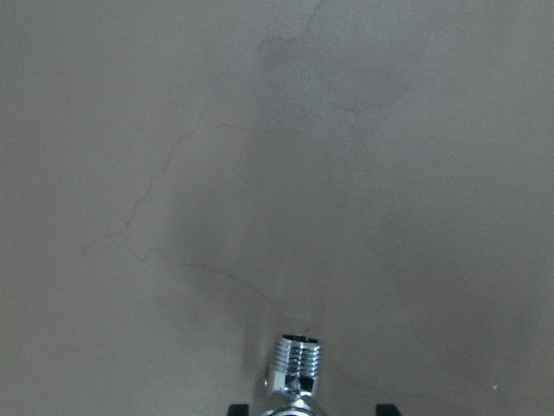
The surface at x=164, y=242 has a depth from the camera of 19.2 cm.
The estimated distance from the surface at x=318, y=107 to the pipe seen at x=294, y=375 is 12.4 cm.
From the lens, the pipe seen at x=294, y=375 is about 15.6 cm away.
Seen from the camera, the surface at x=318, y=107 lies at a depth of 19.9 cm.
The distance separating the surface at x=285, y=19 and the surface at x=525, y=267 is roughly 17.0 cm.
The z-distance from the camera to the surface at x=303, y=348 is 15.6 cm.
Measured from the camera, the surface at x=507, y=152 is 19.8 cm away.
